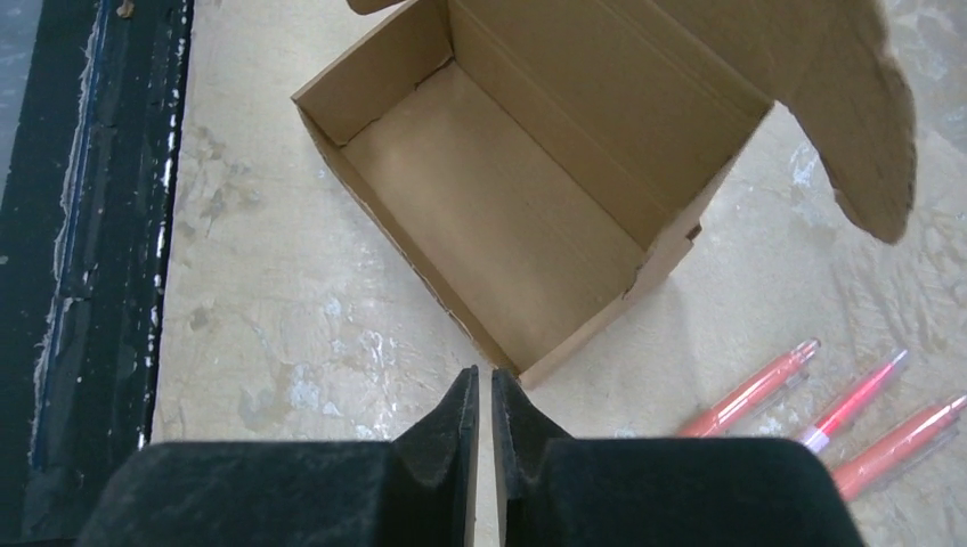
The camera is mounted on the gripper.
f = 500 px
Q1. Is the gripper currently to the right of the plain brown thin-cardboard paper box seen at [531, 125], so that it must move left? Yes or no?
A1. No.

Q2. What is the depth gap between the gripper fingertips and the plain brown thin-cardboard paper box, along the approach direction only? A rough figure will do.
A2. 157 millimetres.

